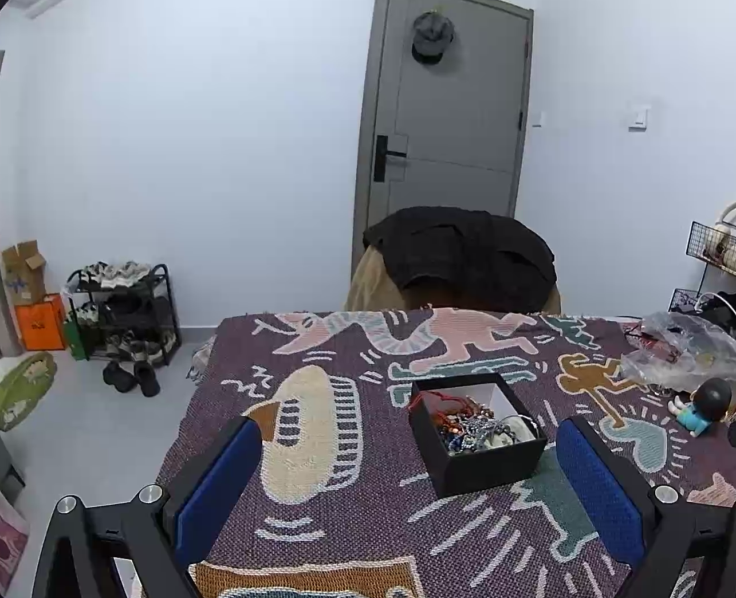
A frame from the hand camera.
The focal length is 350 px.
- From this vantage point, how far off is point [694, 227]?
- Looking through the camera, point [694, 227] is about 0.60 meters away.
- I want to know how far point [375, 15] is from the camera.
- The camera depth at point [375, 15] is 1.33 meters.
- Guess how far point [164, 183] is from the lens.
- The camera is separated from point [164, 183] by 1.54 meters.
